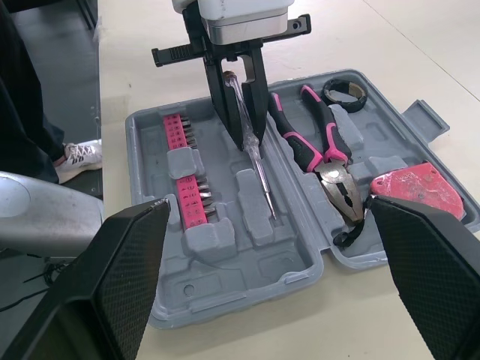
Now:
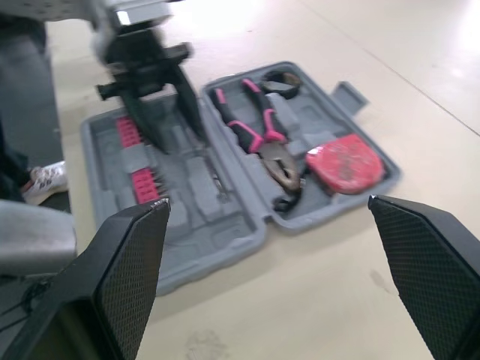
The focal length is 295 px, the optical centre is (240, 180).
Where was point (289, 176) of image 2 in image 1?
[350, 204]
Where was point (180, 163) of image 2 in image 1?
[229, 173]
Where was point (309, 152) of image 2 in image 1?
[375, 179]
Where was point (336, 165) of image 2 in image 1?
[407, 199]
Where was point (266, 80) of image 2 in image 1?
[328, 89]
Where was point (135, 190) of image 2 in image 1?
[179, 200]
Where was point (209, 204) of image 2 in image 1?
[259, 225]
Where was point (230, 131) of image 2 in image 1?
[286, 144]
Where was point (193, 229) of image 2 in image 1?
[238, 251]
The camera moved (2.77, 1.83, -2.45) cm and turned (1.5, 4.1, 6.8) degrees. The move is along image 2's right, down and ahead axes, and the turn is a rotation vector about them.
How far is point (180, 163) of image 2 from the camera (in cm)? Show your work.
Same point in image 1: (229, 173)
Lens distortion: small
Corrected for the turn = (229, 173) rotated by (-1.5, -4.1, -6.8) degrees = (208, 183)
Parallax in x = 208 − 180 = 28 px
Pixels from centre = 208 − 240 = -32 px
Depth = (focal length × move right − pixels from centre × move ahead) / parallax = (295 × 2.77 − (-32) × (-2.45)) / 28 = (817.15 − 78.4) / 28 = 738.75 / 28 = 26.4 cm
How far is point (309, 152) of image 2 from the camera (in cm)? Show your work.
Same point in image 1: (375, 179)
Lens distortion: small
Corrected for the turn = (375, 179) rotated by (-1.5, -4.1, -6.8) degrees = (350, 172)
Parallax in x = 350 − 309 = 41 px
Pixels from centre = 350 − 240 = 110 px
Depth = (focal length × move right − pixels from centre × move ahead) / parallax = (295 × 2.77 − 110 × (-2.45)) / 41 = (817.15 − (-269.5)) / 41 = 1086.65 / 41 = 26.5 cm
